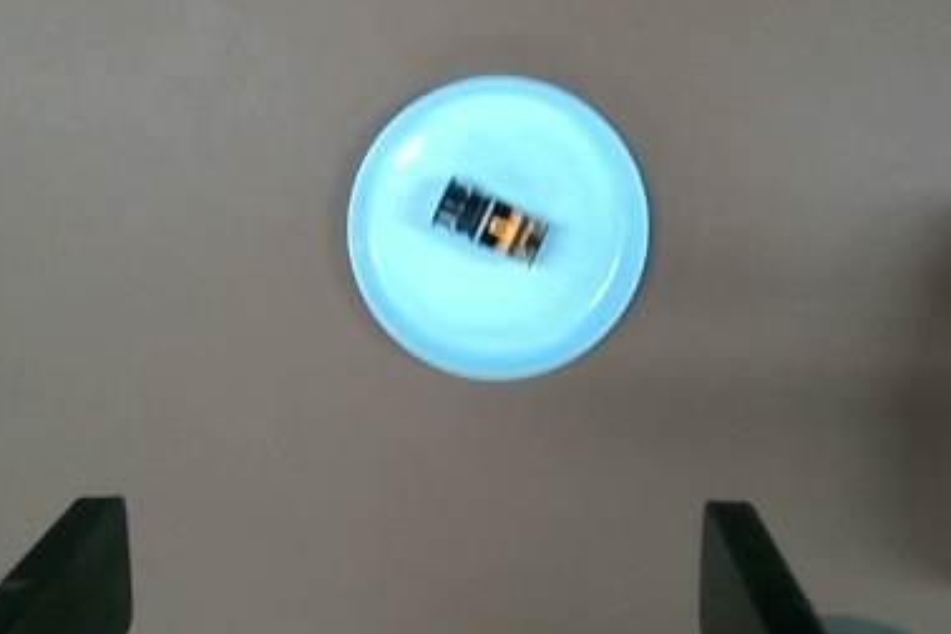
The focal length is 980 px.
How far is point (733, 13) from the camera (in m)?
0.619
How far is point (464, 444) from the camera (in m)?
0.623
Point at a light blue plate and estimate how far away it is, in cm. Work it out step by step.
Location: (464, 308)
Endpoints: (498, 76), (498, 378)
Span in pixels = 378 - 76 = 302 px
Physical span: about 18.8 cm
Depth = focal length * physical span / span in pixels = 980 * 18.8 / 302 = 61.0 cm
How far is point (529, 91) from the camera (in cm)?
60.6
